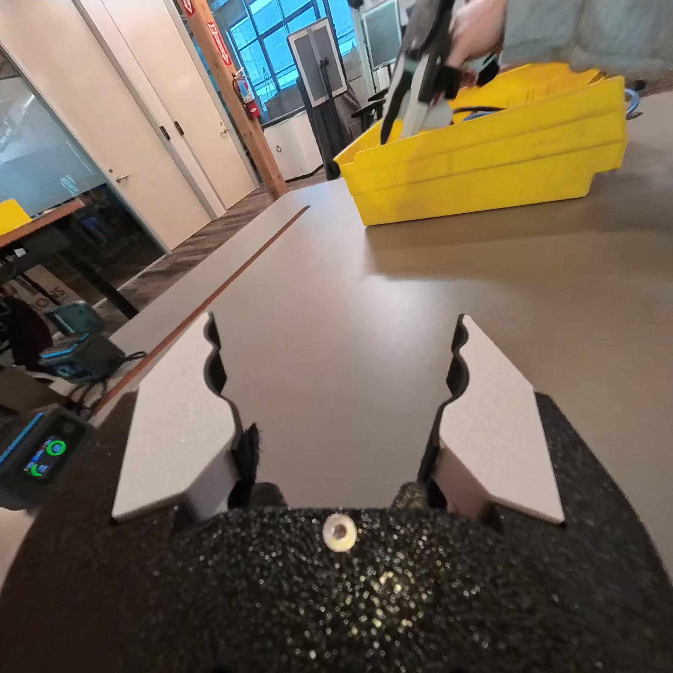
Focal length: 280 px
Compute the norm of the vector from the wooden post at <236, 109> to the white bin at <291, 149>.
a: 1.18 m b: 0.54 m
a: 1.18 m
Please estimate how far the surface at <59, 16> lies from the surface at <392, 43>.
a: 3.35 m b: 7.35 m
a: 3.35 m
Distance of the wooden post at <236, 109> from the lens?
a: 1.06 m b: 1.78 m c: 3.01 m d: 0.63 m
c: 3.01 m
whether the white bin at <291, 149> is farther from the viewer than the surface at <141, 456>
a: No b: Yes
b: Yes
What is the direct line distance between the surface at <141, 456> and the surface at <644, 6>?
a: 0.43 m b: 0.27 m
a: 0.43 m
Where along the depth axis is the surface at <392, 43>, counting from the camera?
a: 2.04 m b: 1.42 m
a: 2.04 m
